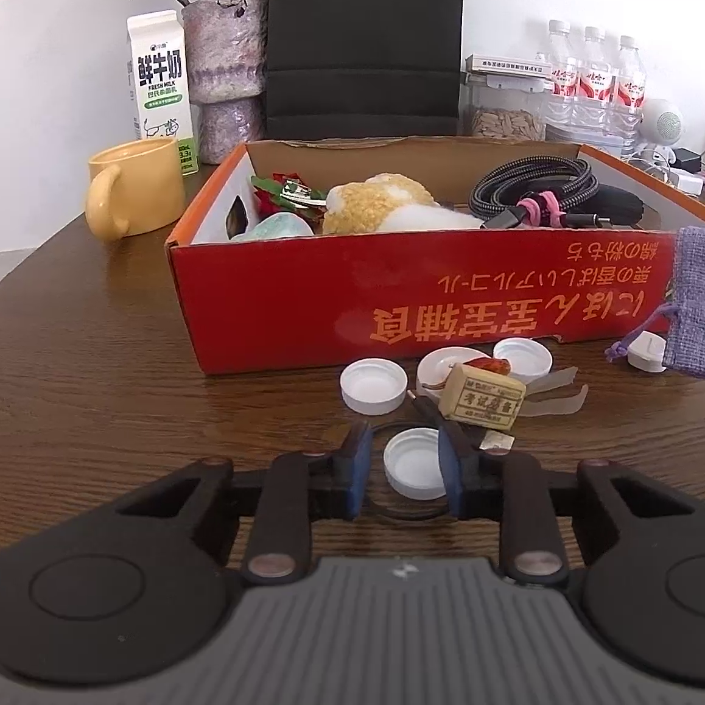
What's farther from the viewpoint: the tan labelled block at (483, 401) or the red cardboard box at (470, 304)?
The red cardboard box
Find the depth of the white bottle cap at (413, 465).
~0.165 meters
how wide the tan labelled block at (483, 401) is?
~0.023 meters
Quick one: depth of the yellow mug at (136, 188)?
~0.345 meters
